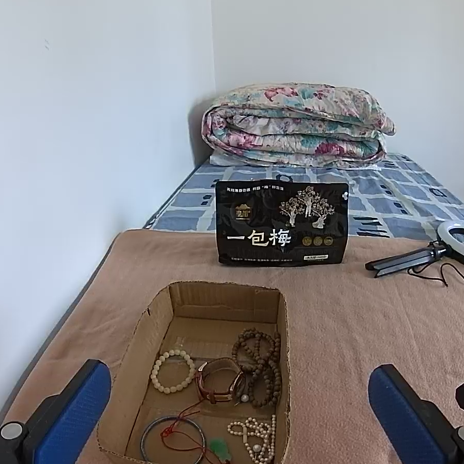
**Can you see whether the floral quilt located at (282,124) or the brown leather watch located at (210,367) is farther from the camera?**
The floral quilt.

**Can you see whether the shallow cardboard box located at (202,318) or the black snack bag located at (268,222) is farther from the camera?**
The black snack bag.

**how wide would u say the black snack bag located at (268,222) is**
15.0 cm.

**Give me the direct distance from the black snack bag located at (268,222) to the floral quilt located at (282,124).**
72.9 cm.

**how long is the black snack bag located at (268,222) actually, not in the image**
23.3 cm.

